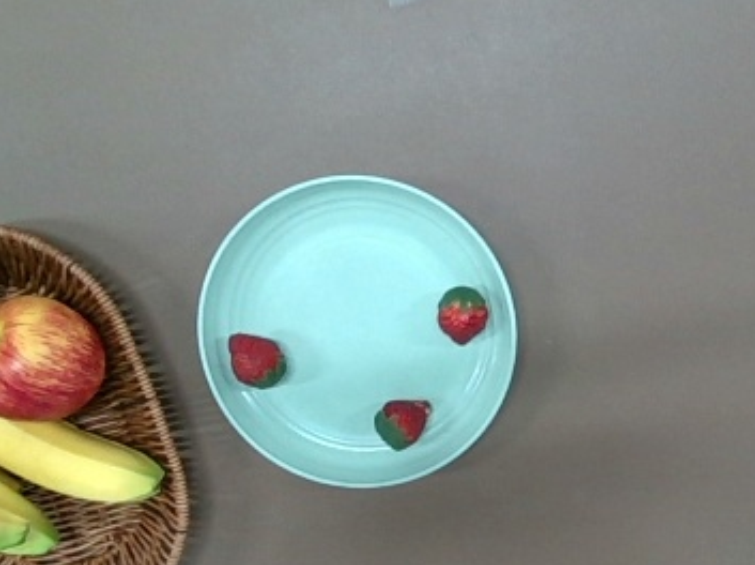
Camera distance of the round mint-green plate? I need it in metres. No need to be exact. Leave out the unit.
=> 0.53
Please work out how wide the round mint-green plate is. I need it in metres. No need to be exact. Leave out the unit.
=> 0.20
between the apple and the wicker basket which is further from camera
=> wicker basket
